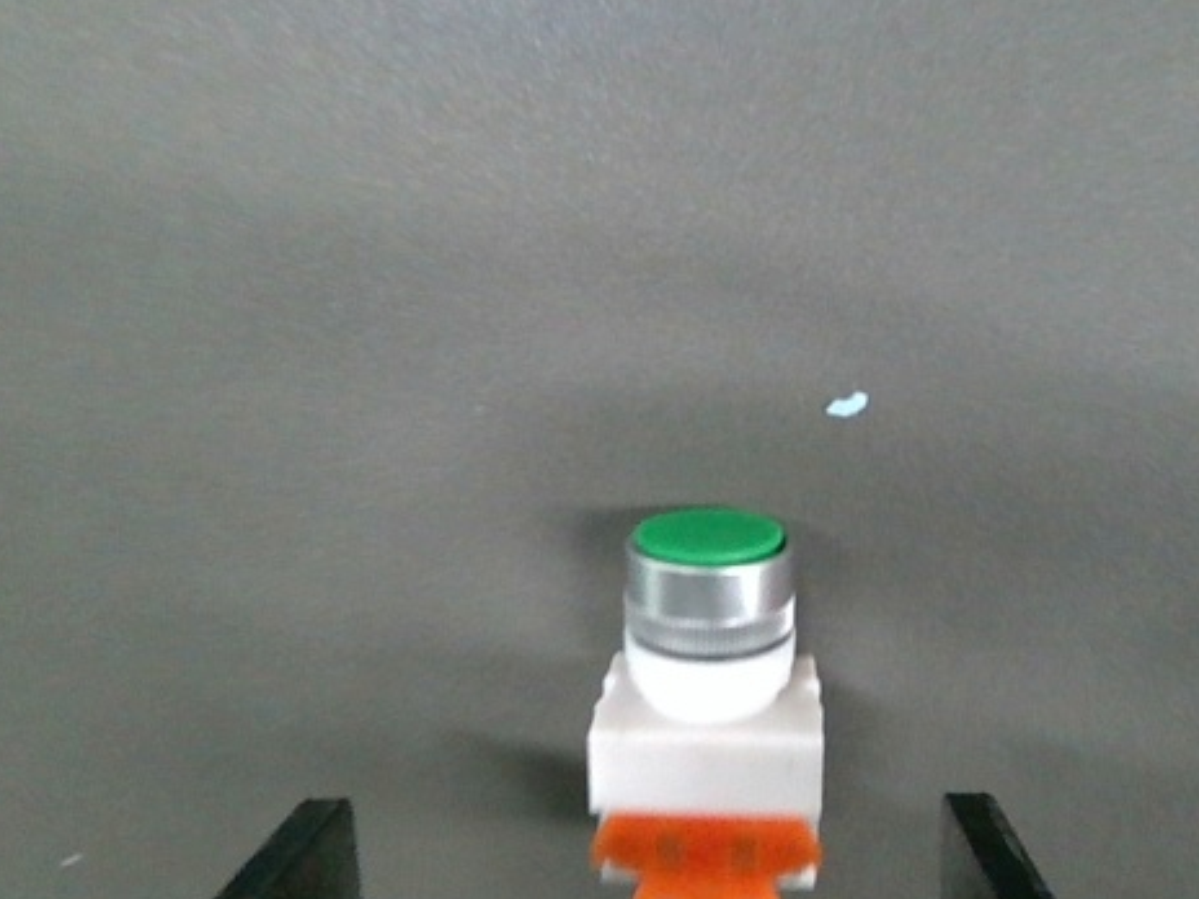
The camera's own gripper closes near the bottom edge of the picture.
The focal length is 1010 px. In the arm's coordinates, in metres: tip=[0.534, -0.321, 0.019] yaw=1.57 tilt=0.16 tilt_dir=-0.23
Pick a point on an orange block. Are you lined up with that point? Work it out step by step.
Orange block: at (711, 871)
Spot straight below the gripper: (653, 862)
Gap right in the picture ≈ 0.009 m
Gap up in the picture ≈ 0.000 m
Picture right, in the arm's axes = (cos(yaw), sin(yaw)) = (cos(1.57), sin(1.57)) = (0.001, 1.000)
Picture up, in the arm's axes = (-sin(yaw), cos(yaw)) = (-1.000, 0.001)
Move = gap right · picture right + gap up · picture up = 0.009 · (0.001, 1.000) + 0.000 · (-1.000, 0.001) = (0.000, 0.009) m
Goal = tip + move = (0.534, -0.321) + (0.000, 0.009) = (0.534, -0.312) m
Distance to move = √(0.000² + 0.009²) = 0.009 m
Lined up (within 0.02 m)? 0.009 < 0.02, so yes
